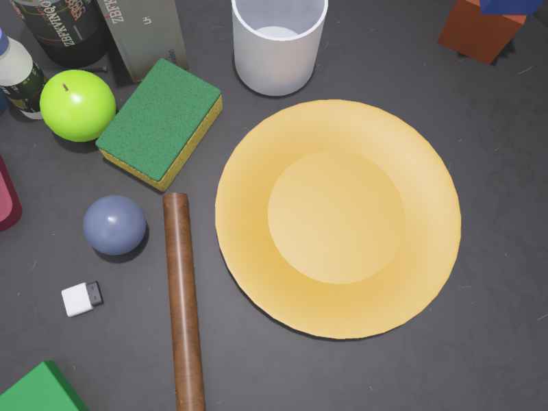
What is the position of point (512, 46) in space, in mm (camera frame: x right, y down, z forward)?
(280, -186, 570)

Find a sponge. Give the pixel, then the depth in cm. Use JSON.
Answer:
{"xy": [161, 124], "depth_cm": 48.0}

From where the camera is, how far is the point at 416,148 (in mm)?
510

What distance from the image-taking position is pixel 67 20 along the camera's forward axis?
46.5cm

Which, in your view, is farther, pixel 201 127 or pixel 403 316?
pixel 201 127

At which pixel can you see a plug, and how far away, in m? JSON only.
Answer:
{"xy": [81, 298], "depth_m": 0.457}

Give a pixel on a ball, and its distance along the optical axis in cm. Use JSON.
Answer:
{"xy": [114, 225], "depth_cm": 43.2}

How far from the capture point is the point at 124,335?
0.459 meters

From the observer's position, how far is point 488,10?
486mm

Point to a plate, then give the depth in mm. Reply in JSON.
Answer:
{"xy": [338, 218], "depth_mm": 497}

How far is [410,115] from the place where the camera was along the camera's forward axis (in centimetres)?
53.8

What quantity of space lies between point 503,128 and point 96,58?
45.6 cm

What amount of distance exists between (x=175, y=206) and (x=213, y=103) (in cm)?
11.1

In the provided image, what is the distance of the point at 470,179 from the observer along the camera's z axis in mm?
520

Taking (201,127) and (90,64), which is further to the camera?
(90,64)

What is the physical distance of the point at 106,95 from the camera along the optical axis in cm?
47.4

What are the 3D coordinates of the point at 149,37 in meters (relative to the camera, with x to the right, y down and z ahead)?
(-0.120, -0.163, 0.470)

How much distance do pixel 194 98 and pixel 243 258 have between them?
0.553 feet

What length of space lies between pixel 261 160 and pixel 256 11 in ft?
0.539

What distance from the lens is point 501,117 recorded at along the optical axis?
543 millimetres

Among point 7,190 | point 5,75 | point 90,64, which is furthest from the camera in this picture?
point 90,64
